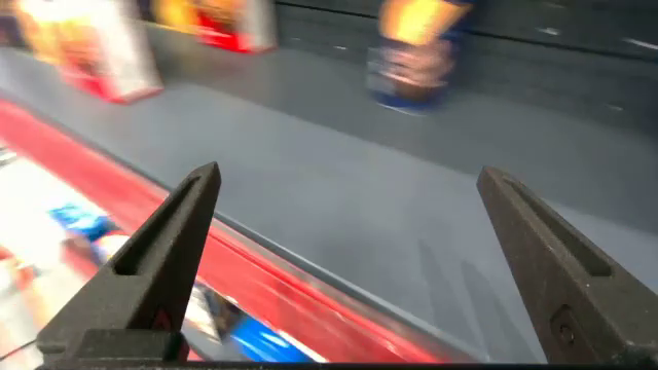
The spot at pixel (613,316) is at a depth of 6.7cm.
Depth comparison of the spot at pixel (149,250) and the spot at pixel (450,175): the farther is the spot at pixel (450,175).
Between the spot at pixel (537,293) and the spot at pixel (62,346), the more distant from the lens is the spot at pixel (537,293).
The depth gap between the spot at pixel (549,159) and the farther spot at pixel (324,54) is 14.6cm.
